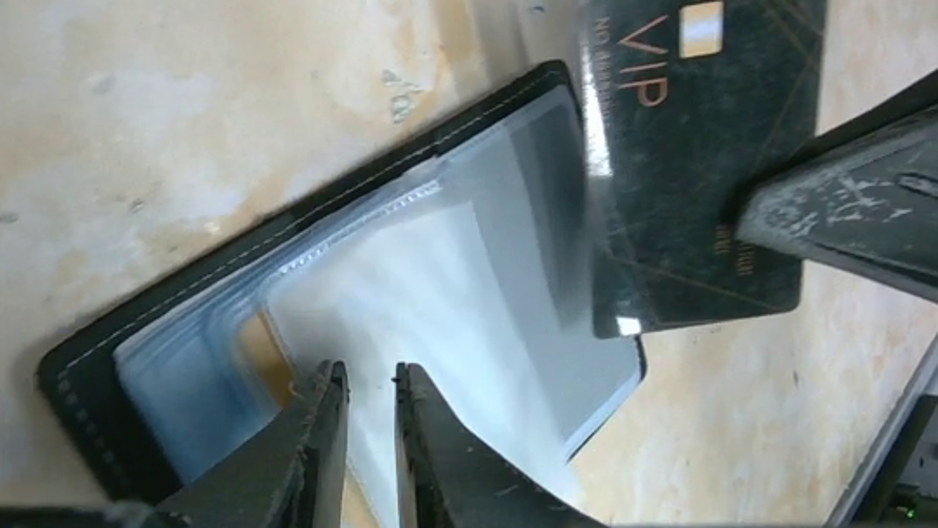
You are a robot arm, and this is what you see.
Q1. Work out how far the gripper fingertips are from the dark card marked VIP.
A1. 9.6 cm.

